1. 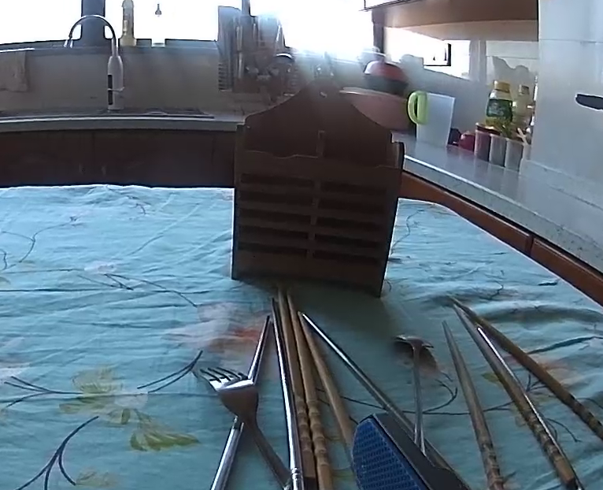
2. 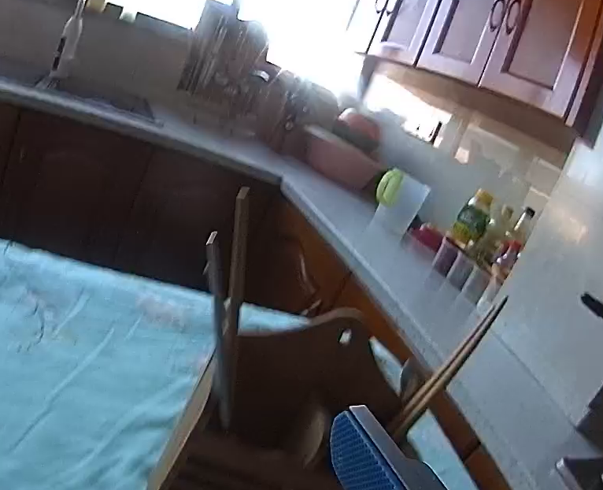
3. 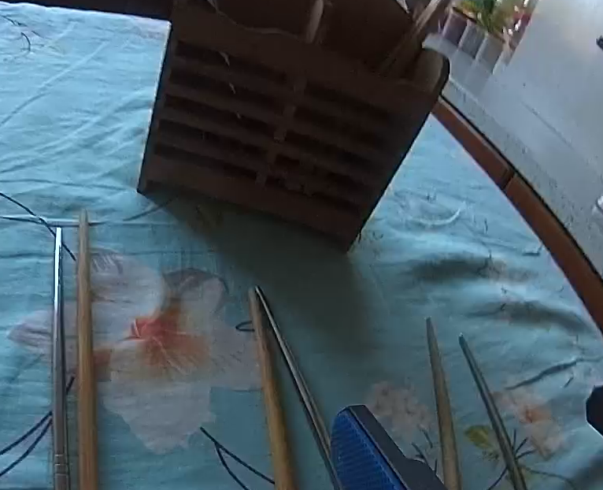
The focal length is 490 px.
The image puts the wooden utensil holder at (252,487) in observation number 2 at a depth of 25.5 centimetres.
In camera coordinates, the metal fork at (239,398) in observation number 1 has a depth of 25.2 centimetres.
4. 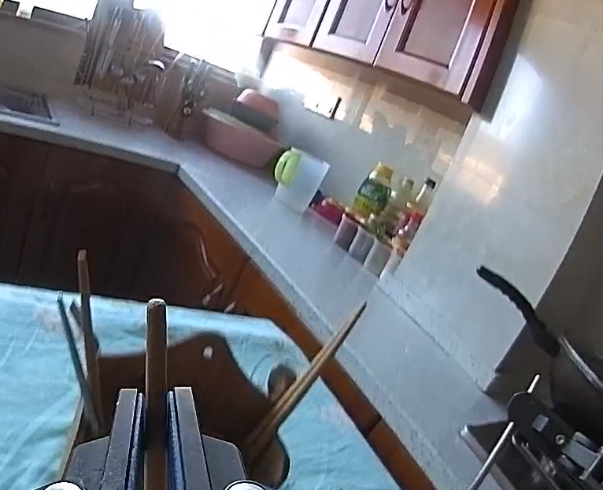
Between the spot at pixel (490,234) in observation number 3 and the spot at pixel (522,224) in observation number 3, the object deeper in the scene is the spot at pixel (522,224) in observation number 3.
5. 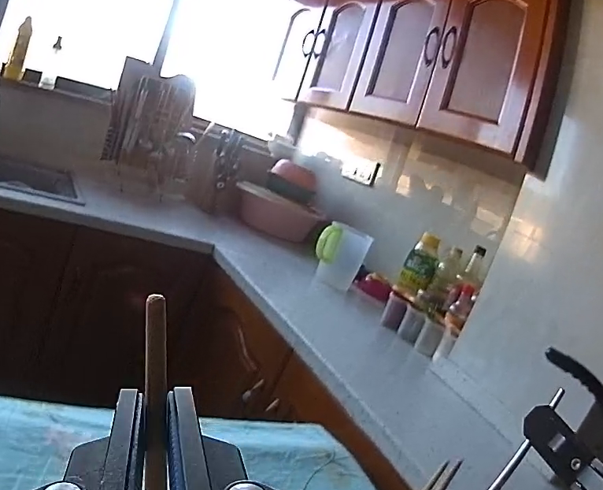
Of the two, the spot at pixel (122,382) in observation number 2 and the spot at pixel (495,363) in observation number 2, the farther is the spot at pixel (495,363) in observation number 2.
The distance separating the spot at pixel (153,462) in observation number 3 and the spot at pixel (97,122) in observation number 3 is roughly 23.9 centimetres.
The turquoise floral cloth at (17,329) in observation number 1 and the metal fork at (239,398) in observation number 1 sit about 16.7 centimetres from each other.
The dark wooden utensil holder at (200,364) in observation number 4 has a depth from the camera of 31.9 centimetres.
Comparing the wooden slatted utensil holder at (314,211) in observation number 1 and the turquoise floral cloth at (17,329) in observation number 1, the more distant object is the wooden slatted utensil holder.
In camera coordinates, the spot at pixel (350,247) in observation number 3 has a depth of 31.3 centimetres.
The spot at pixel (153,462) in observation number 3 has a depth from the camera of 15.9 centimetres.
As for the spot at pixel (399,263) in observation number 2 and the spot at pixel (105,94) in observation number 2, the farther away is the spot at pixel (105,94) in observation number 2.
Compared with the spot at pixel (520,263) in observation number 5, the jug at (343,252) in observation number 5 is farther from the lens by 41.7 centimetres.
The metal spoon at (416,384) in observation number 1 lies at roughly 30.8 centimetres from the camera.
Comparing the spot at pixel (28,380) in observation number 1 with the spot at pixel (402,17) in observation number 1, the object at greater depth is the spot at pixel (402,17) in observation number 1.
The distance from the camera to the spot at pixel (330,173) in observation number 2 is 169.2 centimetres.
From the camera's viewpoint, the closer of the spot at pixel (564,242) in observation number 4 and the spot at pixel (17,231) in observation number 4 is the spot at pixel (564,242) in observation number 4.
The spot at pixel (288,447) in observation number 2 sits 28.1 centimetres from the camera.
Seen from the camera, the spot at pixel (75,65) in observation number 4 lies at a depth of 144.8 centimetres.
